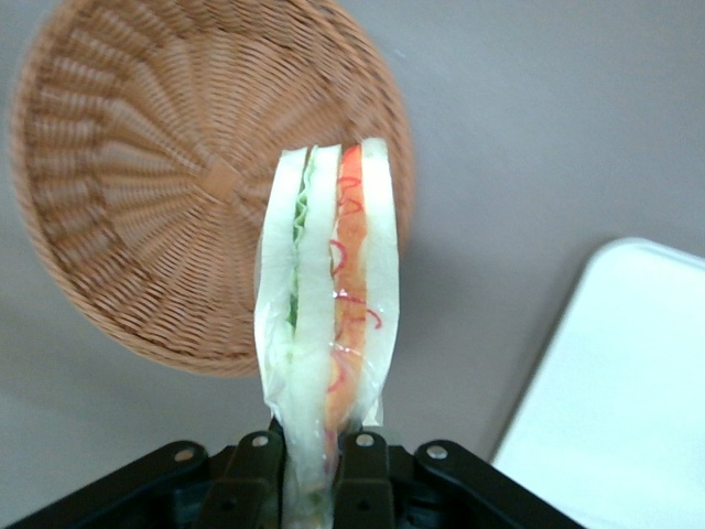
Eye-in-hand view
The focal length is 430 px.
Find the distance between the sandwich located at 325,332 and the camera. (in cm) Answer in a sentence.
The sandwich located at 325,332 sits 13.7 cm from the camera.
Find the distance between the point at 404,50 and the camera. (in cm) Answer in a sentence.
The point at 404,50 sits 31.3 cm from the camera.
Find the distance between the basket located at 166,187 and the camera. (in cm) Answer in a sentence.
The basket located at 166,187 sits 34.4 cm from the camera.
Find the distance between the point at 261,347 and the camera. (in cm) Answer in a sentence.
The point at 261,347 sits 13.8 cm from the camera.
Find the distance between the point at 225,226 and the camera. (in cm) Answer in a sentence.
The point at 225,226 sits 34.5 cm from the camera.
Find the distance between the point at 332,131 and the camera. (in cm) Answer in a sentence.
The point at 332,131 sits 31.7 cm from the camera.
